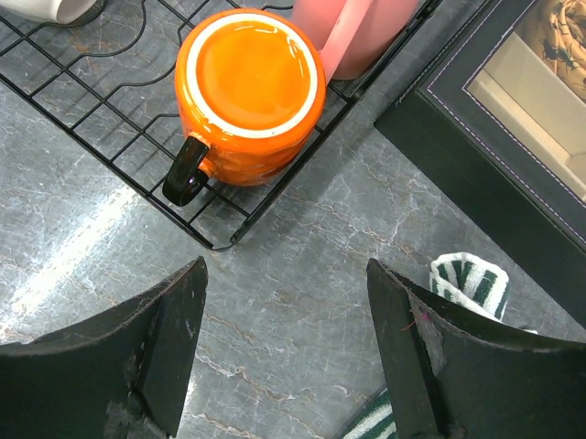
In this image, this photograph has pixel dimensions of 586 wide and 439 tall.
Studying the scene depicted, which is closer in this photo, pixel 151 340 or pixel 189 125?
pixel 151 340

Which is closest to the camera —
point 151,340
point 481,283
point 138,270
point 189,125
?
point 151,340

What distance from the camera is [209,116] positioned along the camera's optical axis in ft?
0.60

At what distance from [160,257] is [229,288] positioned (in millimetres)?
59

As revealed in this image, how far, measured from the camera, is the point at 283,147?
0.19 meters

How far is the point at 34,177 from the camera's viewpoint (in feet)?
0.88

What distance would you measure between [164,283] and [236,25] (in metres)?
0.15

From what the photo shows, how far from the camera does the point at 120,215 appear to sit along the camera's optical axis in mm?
276

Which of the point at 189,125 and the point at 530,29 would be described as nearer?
the point at 189,125

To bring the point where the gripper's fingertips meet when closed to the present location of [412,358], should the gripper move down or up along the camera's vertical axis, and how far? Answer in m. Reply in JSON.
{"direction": "down", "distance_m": 0.017}

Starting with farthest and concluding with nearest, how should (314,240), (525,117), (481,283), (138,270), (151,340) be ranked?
1. (525,117)
2. (314,240)
3. (138,270)
4. (481,283)
5. (151,340)

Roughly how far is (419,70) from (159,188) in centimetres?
25.8

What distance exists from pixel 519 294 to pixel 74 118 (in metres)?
0.41

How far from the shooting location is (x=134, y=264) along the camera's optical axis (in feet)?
0.90

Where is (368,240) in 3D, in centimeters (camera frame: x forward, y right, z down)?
(30.8, 6.6, 1.8)

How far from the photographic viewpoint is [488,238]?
32.8 centimetres

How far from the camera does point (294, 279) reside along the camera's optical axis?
294 millimetres

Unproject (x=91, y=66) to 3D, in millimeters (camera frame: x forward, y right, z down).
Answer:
(284, -160, -124)

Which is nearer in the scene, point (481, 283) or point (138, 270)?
point (481, 283)

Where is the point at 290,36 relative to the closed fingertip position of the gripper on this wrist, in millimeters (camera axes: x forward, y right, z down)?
(47, 2, -122)

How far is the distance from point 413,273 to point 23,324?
308mm

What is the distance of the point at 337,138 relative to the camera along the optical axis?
313mm

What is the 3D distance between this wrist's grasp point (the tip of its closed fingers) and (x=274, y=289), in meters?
0.15

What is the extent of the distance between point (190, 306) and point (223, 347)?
169mm

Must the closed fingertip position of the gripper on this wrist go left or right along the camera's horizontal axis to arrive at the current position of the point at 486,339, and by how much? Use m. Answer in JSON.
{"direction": "right", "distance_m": 0.041}

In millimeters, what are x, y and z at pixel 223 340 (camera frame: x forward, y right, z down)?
(280, -53, 94)

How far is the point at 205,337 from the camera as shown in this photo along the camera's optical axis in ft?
0.91
